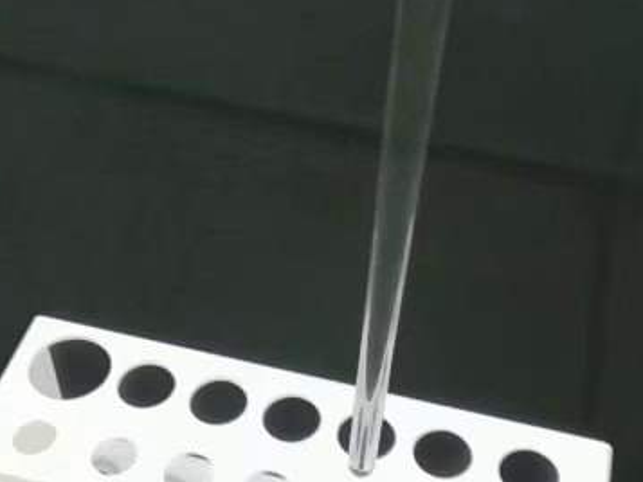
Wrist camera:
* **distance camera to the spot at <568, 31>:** 0.739 metres
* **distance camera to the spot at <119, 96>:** 0.677 metres
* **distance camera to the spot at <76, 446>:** 0.401 metres
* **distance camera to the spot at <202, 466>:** 0.409 metres
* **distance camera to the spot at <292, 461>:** 0.397 metres
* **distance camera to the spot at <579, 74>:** 0.708 metres
